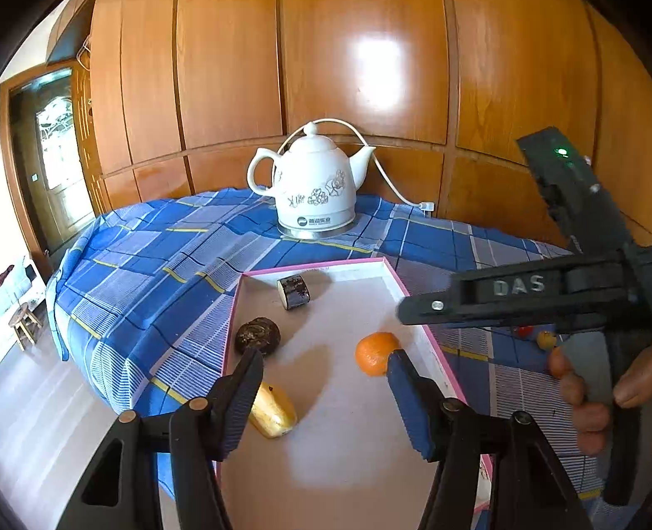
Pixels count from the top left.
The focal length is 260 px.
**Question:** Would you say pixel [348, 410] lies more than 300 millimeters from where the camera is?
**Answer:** no

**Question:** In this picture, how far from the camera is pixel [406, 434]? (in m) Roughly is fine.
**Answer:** About 0.16 meters from the camera.

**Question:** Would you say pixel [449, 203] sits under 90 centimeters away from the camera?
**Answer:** yes

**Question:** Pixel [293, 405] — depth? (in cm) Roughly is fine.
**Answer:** Approximately 19 centimeters.

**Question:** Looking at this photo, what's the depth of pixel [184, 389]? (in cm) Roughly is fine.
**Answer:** It's about 20 centimeters away.

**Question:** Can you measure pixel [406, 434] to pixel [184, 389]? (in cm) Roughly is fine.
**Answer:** The distance is about 20 centimeters.

